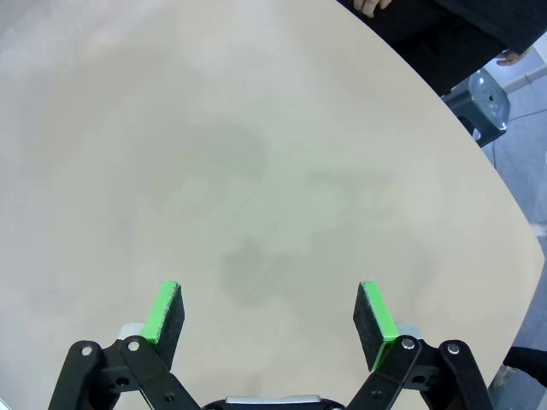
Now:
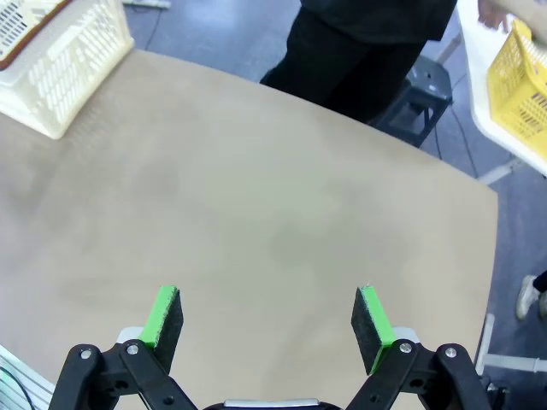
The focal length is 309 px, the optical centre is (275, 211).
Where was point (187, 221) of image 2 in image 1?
[140, 127]
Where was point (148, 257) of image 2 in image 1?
[66, 161]
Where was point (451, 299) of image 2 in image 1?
hidden
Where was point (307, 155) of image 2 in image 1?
[354, 100]
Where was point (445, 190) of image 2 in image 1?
[503, 227]
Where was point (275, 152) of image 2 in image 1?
[311, 77]
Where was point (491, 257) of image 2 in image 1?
[515, 331]
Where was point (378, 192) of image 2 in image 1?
[430, 194]
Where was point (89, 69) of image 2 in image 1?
out of view
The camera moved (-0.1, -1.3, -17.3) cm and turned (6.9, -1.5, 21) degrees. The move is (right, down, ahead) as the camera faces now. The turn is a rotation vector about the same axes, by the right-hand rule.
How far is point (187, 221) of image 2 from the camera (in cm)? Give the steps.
Match in image 1: (140, 127)
Lens distortion: too large to triangulate
Depth ~ 42.9 cm
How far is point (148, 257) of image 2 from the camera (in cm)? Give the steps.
Match in image 1: (66, 161)
Lens distortion: too large to triangulate
Depth ~ 40.7 cm
